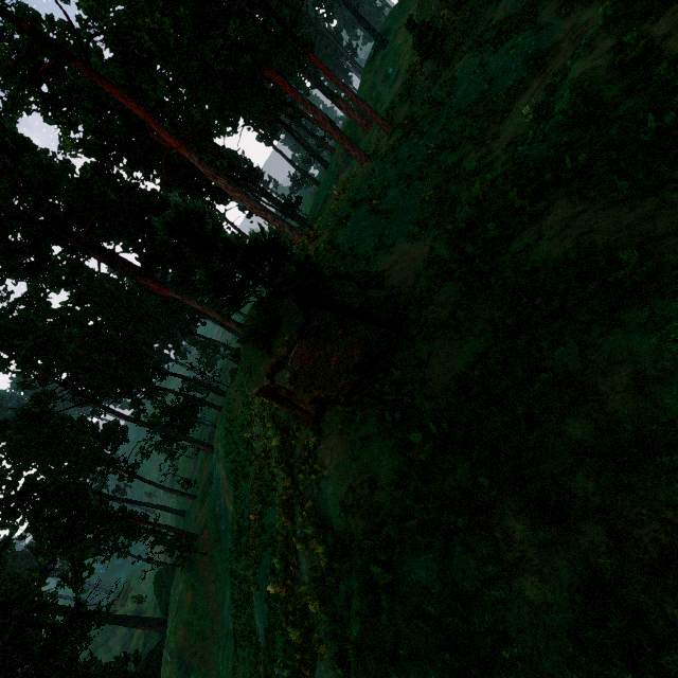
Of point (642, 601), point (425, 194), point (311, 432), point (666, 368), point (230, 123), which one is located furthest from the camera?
point (230, 123)

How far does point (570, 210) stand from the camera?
24.1 ft

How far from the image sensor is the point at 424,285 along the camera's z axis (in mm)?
10594

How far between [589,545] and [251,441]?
30.3 m

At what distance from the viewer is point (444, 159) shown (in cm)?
1648

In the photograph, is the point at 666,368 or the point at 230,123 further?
the point at 230,123

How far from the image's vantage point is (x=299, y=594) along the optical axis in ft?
31.0

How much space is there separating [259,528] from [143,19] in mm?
30222

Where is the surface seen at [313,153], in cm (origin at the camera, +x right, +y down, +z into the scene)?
(-465, -3333, 6078)

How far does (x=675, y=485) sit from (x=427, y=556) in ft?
10.8

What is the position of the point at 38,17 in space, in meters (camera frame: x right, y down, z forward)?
(-21.55, -23.07, 24.33)

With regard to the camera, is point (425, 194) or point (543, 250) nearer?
point (543, 250)

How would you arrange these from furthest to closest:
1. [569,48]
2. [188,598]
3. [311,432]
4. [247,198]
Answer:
1. [188,598]
2. [247,198]
3. [569,48]
4. [311,432]

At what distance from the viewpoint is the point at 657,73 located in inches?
291

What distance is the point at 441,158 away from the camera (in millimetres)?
16672

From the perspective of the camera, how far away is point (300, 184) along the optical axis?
3108 inches

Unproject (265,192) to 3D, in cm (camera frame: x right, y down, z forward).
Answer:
(-1036, -2064, 4769)

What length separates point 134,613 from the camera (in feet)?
255

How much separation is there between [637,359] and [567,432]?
1.32 m

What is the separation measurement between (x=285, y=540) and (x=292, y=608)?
1.76m

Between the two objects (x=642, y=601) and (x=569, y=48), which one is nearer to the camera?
(x=642, y=601)

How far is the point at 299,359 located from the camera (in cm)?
826

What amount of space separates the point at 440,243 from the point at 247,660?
32.9m
